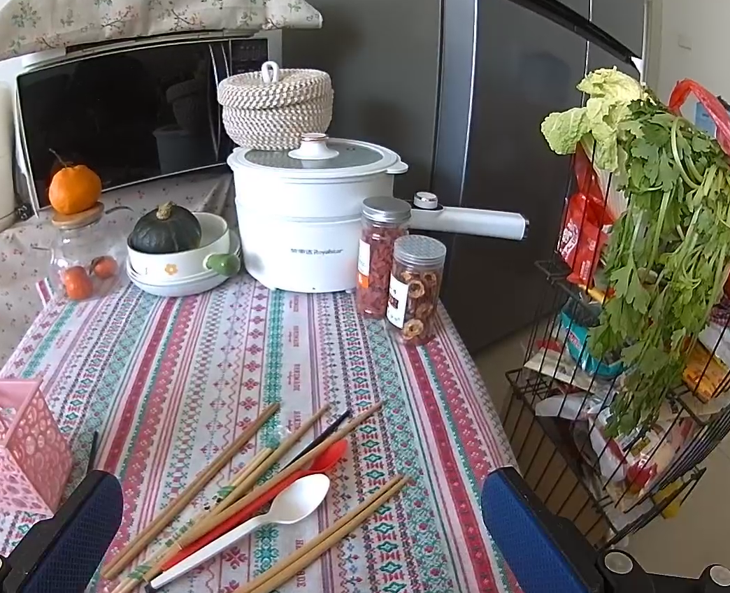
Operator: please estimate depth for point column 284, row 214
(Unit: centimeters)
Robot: 51.1 centimeters.
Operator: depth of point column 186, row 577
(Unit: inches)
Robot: 9.5 inches.
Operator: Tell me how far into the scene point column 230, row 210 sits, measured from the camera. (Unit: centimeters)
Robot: 81.8 centimeters.
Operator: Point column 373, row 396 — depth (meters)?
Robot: 0.432 meters.
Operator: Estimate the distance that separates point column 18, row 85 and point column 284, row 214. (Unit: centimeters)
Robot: 48.4 centimeters.
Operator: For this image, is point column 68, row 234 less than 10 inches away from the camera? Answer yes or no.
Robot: No.
